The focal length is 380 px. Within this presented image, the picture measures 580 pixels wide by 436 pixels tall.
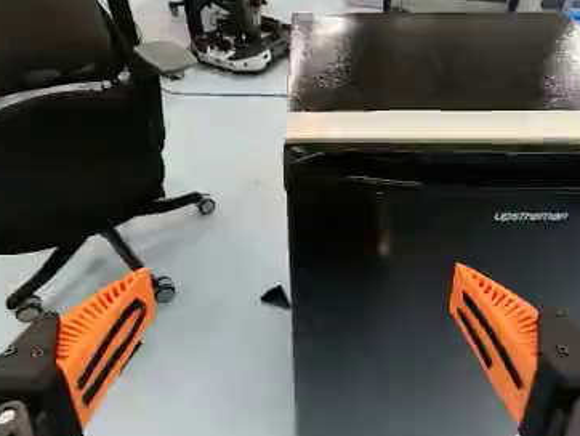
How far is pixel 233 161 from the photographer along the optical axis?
5.363 ft

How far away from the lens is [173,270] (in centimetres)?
122.5

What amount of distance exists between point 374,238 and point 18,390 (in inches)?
12.62

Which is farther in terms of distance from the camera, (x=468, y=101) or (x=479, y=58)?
(x=479, y=58)

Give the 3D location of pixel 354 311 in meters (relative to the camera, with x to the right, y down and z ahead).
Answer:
(0.081, 0.116, 0.480)

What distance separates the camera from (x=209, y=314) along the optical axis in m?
1.113

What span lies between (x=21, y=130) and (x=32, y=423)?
0.996 m

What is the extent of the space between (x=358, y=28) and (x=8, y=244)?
29.65 inches

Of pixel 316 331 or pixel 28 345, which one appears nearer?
pixel 28 345

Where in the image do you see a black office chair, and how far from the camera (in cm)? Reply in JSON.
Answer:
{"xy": [29, 114], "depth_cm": 92.8}

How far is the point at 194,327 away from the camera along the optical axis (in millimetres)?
1085

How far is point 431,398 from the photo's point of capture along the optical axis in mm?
664

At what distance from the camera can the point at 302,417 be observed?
725mm

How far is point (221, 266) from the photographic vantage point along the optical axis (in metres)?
1.231

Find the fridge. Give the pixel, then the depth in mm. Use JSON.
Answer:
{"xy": [414, 321], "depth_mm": 492}

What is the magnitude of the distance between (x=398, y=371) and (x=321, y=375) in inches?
4.64

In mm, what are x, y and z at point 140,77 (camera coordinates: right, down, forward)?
(-362, -339, 917)

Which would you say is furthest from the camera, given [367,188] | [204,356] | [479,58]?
[204,356]

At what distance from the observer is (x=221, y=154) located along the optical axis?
167.0 cm
